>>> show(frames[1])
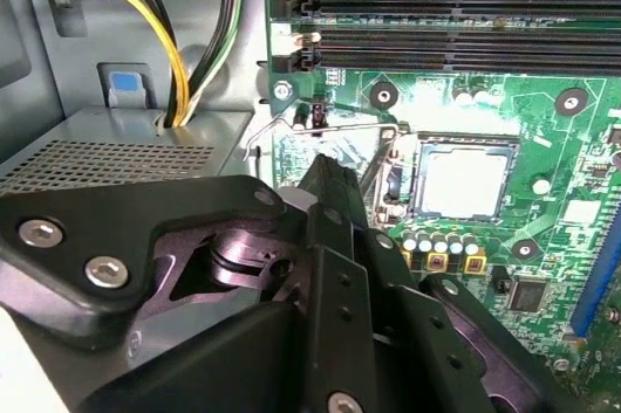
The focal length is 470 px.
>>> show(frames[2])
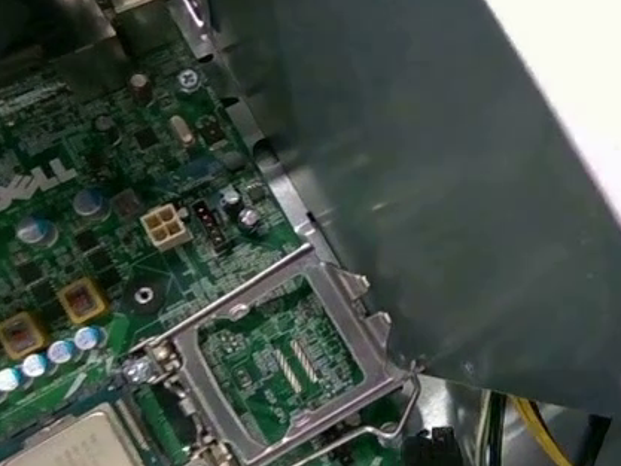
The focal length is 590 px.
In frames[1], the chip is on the right.
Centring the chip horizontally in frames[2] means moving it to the right.
